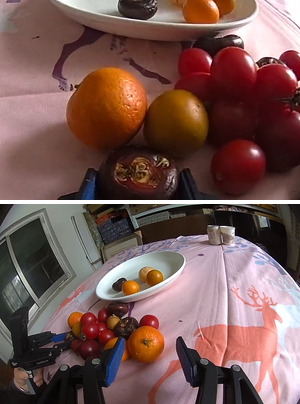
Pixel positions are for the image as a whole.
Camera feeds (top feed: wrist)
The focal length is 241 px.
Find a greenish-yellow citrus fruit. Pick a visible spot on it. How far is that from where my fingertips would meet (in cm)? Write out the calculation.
Where the fingertips would meet: at (137, 179), depth ≈ 13.1 cm
Greenish-yellow citrus fruit: at (176, 122), depth ≈ 11.9 cm
Ahead = object depth − fingertip depth = 11.9 − 13.1 = -1.2 cm
Right of the fingertips ≈ 1.9 cm
Down from the fingertips ≈ -3.2 cm
Total distance = √(ahead² + right² + down²) = √((-1.2)² + 1.9² + (-3.2)²) = 3.9 cm
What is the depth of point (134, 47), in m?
0.216
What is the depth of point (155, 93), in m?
0.178
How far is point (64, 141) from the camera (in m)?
0.144
